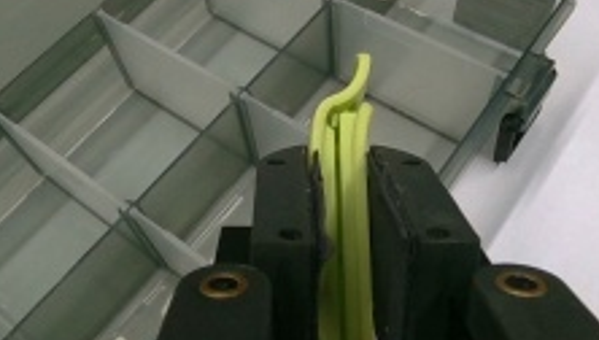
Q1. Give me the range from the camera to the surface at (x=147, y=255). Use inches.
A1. I'd say 7.1 in.

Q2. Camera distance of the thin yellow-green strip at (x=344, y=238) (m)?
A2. Its depth is about 0.093 m.

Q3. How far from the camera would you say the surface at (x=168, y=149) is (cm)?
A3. 21.7 cm, roughly.

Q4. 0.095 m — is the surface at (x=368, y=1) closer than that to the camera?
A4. No.

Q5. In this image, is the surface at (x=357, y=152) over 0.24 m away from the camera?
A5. No.

